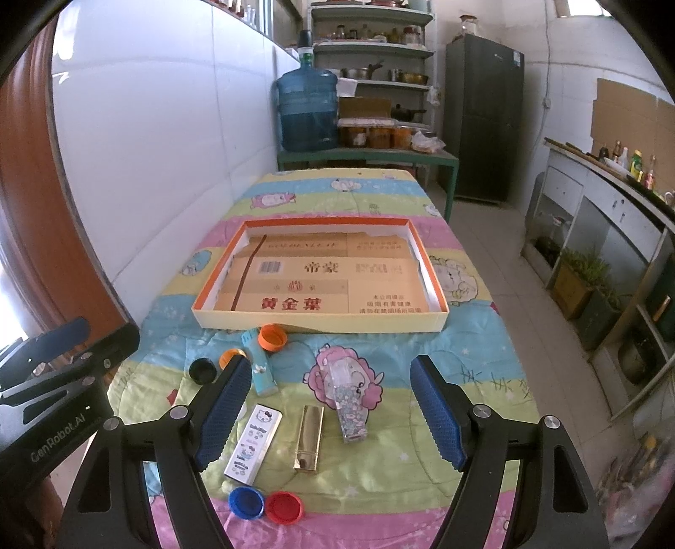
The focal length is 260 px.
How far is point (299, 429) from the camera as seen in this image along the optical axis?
0.687ft

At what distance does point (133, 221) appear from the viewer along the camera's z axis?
29.1 cm

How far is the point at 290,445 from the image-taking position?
0.197 m

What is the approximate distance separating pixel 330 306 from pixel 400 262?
13.6 cm

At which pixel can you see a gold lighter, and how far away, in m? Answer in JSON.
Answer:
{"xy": [309, 438], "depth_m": 0.203}

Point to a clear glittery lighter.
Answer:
[349,404]

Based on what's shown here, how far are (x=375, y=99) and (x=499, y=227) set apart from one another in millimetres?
1306

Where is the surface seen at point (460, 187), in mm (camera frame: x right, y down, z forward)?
(1066, -848, 1880)

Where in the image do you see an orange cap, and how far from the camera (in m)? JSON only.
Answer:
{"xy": [273, 338], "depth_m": 0.275}

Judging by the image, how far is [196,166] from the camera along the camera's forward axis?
44.1cm

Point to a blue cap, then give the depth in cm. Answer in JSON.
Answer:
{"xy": [247, 502], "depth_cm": 15.2}

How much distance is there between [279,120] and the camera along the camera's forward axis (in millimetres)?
981

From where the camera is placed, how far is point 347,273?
365mm

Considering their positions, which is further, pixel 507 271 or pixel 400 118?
pixel 400 118

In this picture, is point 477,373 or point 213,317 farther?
point 213,317

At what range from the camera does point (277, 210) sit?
1.809ft

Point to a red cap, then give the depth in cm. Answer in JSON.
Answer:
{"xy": [283, 506], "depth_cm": 15.2}

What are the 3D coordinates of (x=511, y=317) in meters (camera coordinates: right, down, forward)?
(0.813, 0.130, 0.976)

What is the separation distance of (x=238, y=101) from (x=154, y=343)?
0.682m

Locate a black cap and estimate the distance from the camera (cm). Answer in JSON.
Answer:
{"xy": [203, 369], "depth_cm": 24.7}

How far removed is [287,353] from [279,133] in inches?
43.17

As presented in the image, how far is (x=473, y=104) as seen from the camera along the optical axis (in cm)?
139.4
